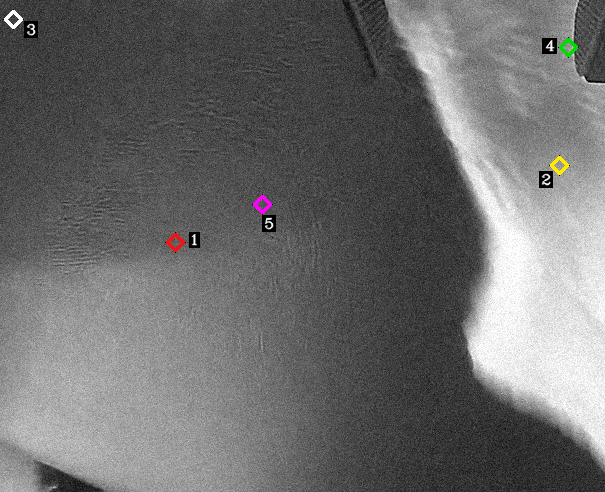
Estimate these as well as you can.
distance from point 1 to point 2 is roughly 12.9 cm
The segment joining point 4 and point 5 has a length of 10.2 cm.
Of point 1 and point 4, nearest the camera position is point 4.
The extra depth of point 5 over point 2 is 3.5 cm.
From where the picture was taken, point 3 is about 16.4 cm away.
